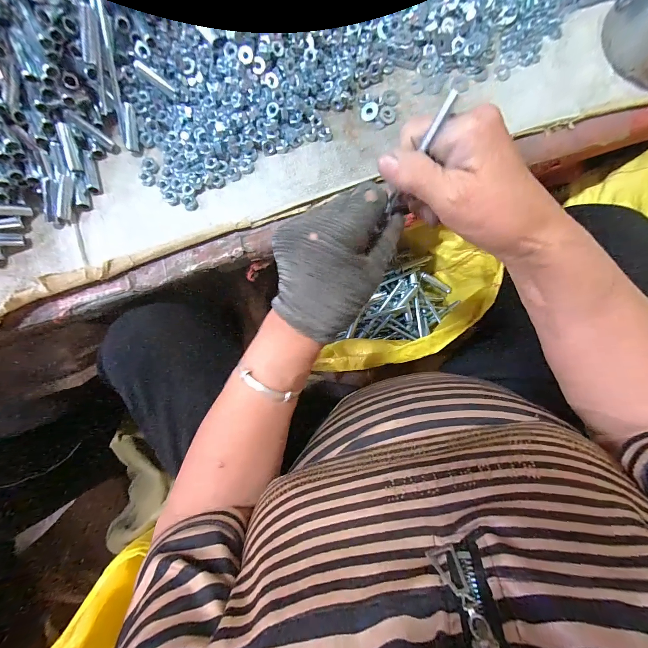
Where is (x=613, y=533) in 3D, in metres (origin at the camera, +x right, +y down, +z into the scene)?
(0.142, 0.103, 0.144)

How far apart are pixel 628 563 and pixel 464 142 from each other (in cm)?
22.9

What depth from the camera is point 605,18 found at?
32.9 centimetres

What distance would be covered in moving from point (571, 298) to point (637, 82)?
0.320 m

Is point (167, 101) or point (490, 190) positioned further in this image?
point (167, 101)

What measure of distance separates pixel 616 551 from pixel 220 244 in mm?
357

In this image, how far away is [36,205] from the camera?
11.71 inches

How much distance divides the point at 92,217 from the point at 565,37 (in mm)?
561

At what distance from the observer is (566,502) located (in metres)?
0.161

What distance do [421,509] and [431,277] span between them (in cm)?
36.8

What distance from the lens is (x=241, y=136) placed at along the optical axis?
30.8 cm

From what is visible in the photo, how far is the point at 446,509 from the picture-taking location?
0.581 ft

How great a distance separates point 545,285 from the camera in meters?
0.215

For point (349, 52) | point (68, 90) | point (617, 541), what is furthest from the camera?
point (349, 52)

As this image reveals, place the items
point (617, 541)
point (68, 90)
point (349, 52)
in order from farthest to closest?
point (349, 52) → point (68, 90) → point (617, 541)

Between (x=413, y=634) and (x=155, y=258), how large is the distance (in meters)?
0.347

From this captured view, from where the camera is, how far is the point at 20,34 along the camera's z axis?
245mm

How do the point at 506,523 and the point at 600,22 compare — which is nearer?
the point at 506,523

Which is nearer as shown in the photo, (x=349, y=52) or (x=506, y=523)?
(x=506, y=523)

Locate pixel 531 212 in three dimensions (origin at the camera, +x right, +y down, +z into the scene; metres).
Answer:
(0.128, -0.068, 0.181)

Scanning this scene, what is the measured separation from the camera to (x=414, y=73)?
328 mm

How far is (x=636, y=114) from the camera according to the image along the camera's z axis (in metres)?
0.327

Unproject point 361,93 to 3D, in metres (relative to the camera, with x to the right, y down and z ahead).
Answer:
(0.041, -0.253, 0.324)
